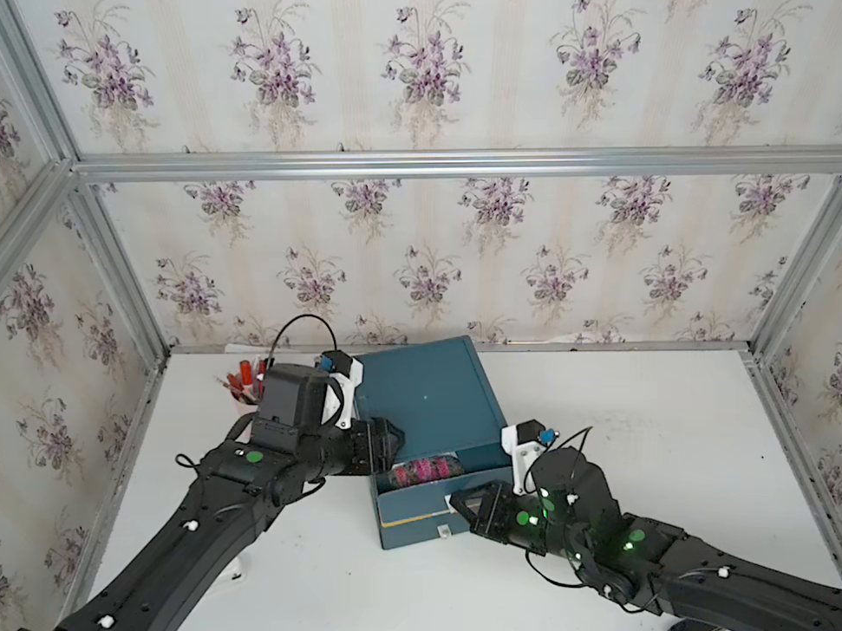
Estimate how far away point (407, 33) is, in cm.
85.4
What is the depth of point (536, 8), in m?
0.832
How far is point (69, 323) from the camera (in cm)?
99.0
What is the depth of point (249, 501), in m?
0.547
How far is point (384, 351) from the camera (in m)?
0.906
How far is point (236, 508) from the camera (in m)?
0.537
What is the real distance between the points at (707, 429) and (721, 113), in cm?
50.5
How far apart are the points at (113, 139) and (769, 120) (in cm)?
97.7
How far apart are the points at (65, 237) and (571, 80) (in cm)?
79.6
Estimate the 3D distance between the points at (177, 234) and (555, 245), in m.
0.646
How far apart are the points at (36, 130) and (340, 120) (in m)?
0.421
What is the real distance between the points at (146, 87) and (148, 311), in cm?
40.9
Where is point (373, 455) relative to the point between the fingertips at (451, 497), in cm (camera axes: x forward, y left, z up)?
-7.6, 9.0, 5.9
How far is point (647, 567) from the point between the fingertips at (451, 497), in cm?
27.9
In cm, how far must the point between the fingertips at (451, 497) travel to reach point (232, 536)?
32.3
